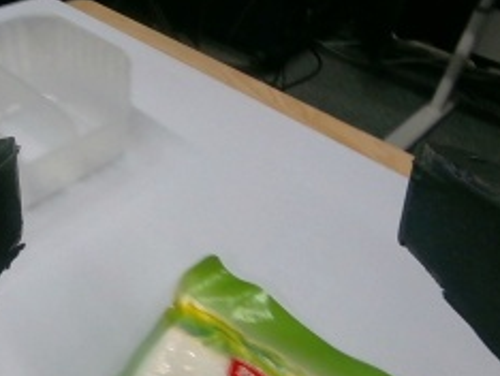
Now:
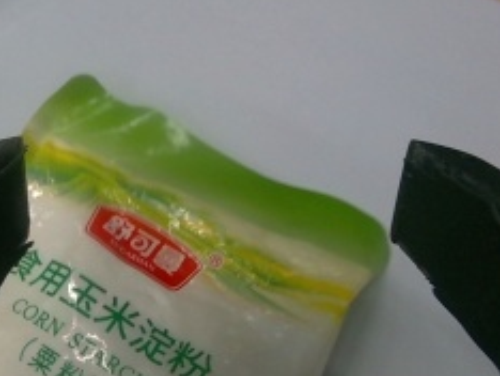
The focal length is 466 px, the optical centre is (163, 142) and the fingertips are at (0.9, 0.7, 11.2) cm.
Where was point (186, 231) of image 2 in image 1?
out of view
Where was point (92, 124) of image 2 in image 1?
[218, 293]
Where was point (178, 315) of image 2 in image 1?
out of view
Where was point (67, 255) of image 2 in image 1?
out of view
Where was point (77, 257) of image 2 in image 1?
out of view
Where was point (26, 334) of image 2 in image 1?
out of view
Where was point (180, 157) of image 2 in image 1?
[278, 325]
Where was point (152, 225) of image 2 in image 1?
out of view
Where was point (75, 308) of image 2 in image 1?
out of view
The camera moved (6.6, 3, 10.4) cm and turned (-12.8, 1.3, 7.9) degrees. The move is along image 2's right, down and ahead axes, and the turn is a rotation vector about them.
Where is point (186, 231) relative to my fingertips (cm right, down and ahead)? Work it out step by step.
Match in image 1: out of view, so can't triangulate
Estimated depth ≈ 15.9 cm
Right of the camera = (x - centre x) * depth / focal length = (186 - 163) * 15.9 / 466 = 0.8 cm
Down from the camera = (y - centre y) * depth / focal length = (231 - 142) * 15.9 / 466 = 3.0 cm
From the fingertips = (right, down, depth) - fingertips = (0.8, 3.0, 15.9) - (0.9, 0.7, 11.2) = (-0.1, 2.3, 4.7) cm
Between the fingers? no
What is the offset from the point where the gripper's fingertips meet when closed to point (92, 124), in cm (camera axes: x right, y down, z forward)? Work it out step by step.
Match in image 1: (218, 293)
Lens distortion: small
Without the rotation = (218, 293) rotated by (12.8, -1.3, -7.9) degrees = (217, 176)
Parallax in x = 217 - 92 = 125 px
Pixels from centre = 217 - 163 = 54 px
Depth = (focal length * move right - pixels from centre * move ahead) / parallax = (466 * 6.6 - 54 * 10.4) / 125 = (3075.6 - 561.6) / 125 = 2514 / 125 = 20.1 cm
Right of the camera = (x - centre x) * depth / focal length = (92 - 163) * 20.1 / 466 = -3.1 cm
Down from the camera = (y - centre y) * depth / focal length = (124 - 142) * 20.1 / 466 = -0.8 cm
From the fingertips = (right, down, depth) - fingertips = (-3.1, -0.8, 20.1) - (0.9, 0.7, 11.2) = (-4.0, -1.5, 8.9) cm
Between the fingers? no
